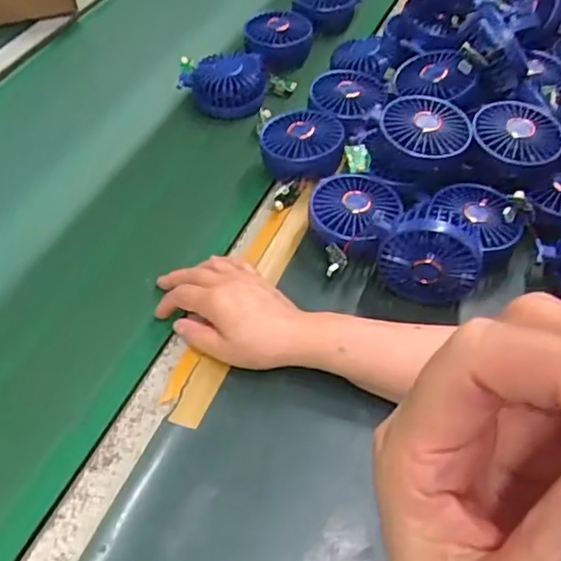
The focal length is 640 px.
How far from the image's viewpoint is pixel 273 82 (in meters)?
0.793

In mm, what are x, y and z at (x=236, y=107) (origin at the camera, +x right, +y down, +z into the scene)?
(-52, -204, 766)

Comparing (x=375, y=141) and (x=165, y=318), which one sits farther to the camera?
(x=375, y=141)

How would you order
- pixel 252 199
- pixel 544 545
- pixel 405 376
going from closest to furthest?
pixel 544 545, pixel 405 376, pixel 252 199

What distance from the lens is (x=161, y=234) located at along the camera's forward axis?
2.251 feet

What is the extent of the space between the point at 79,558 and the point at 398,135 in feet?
1.469

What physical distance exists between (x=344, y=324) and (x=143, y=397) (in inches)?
6.82

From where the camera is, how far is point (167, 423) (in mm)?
506

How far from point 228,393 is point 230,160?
31.6 centimetres

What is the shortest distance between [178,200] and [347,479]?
14.07 inches

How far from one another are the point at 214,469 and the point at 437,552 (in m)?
0.331

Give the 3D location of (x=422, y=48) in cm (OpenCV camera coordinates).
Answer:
(16.1, -26.4, 73.8)

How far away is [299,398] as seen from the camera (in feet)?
1.712

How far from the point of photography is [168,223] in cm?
69.0

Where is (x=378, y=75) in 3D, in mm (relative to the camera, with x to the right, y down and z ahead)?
(111, -234, 741)

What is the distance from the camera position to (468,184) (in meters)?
0.647

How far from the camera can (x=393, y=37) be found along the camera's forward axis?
2.530 ft

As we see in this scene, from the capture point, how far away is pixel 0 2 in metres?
0.879

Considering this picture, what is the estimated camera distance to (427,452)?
0.169 m

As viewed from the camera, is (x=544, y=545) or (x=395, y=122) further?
(x=395, y=122)

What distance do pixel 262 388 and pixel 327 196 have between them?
8.06 inches

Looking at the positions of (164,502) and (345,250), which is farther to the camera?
(345,250)

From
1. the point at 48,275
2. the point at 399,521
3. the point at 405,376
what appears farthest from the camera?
the point at 48,275
